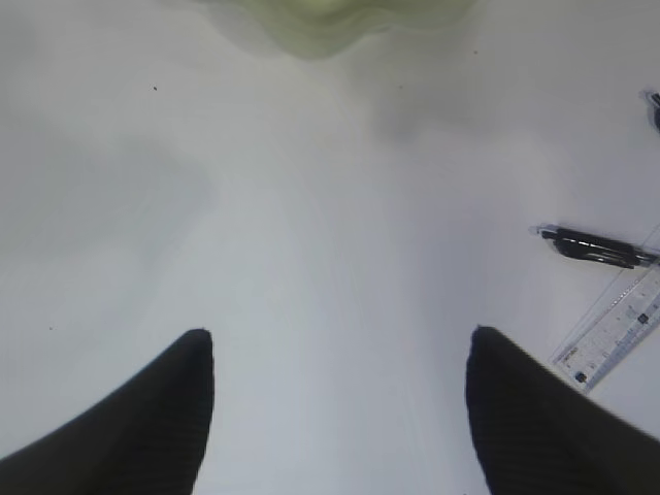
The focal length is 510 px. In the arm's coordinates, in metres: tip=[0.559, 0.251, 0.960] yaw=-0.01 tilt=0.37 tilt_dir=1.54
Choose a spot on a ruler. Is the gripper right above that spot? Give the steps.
Ruler: pixel (608, 335)
Spot straight below the gripper: (333, 282)
Offset right in the picture ≈ 0.165 m
Offset up in the picture ≈ -0.030 m
Picture right, in the arm's axes = (cos(yaw), sin(yaw)) = (cos(-0.01), sin(-0.01)) = (1.000, -0.010)
Picture up, in the arm's axes = (-sin(yaw), cos(yaw)) = (0.010, 1.000)
Move = offset right × picture right + offset up × picture up = 0.165 × (1.000, -0.010) + (-0.030) × (0.010, 1.000) = (0.165, -0.032) m
Goal = tip + move = (0.559, 0.251) + (0.165, -0.032) = (0.724, 0.219) m
Length of the move = √(0.165² + (-0.032)²) = 0.168 m
Lined up (within 0.02 m)? 0.168 ≥ 0.02, so no
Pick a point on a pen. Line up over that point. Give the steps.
Pen: pixel (575, 244)
Spot straight below the gripper: (333, 282)
Offset right in the picture ≈ 0.143 m
Offset up in the picture ≈ 0.024 m
Picture right, in the arm's axes = (cos(yaw), sin(yaw)) = (cos(-0.01), sin(-0.01)) = (1.000, -0.010)
Picture up, in the arm's axes = (-sin(yaw), cos(yaw)) = (0.010, 1.000)
Move = offset right × picture right + offset up × picture up = 0.143 × (1.000, -0.010) + 0.024 × (0.010, 1.000) = (0.143, 0.023) m
Goal = tip + move = (0.559, 0.251) + (0.143, 0.023) = (0.702, 0.274) m
Length of the move = √(0.143² + 0.023²) = 0.145 m
Lined up before moving (within 0.02 m)? 0.145 ≥ 0.02, so no
